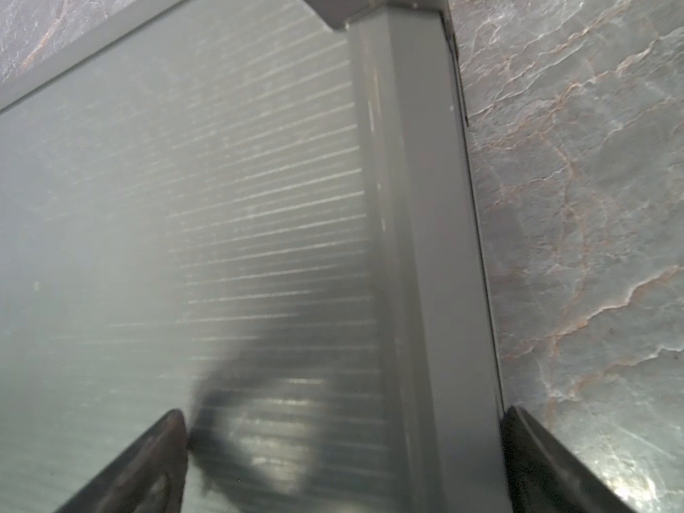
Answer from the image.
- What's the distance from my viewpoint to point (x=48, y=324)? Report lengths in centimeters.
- Around 12.6 cm.
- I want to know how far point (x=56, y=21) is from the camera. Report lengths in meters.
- Around 0.310 m.
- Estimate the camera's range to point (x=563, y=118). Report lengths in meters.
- Around 0.149 m.
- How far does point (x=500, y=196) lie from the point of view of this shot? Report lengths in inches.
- Around 6.2 in.
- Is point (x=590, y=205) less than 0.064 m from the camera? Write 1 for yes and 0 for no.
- 0
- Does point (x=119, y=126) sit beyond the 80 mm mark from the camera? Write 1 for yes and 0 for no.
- 1
